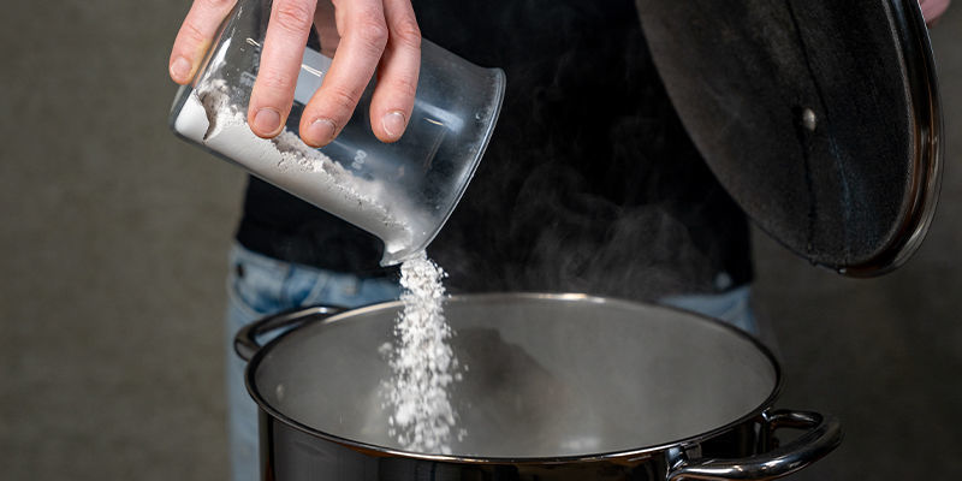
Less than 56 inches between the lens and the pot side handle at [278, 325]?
Yep.
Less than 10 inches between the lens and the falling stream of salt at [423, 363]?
Nope.
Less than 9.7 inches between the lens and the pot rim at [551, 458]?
Nope.
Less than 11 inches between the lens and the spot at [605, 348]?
Nope.
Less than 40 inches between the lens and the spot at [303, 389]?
Yep.
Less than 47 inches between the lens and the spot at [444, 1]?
Yep.
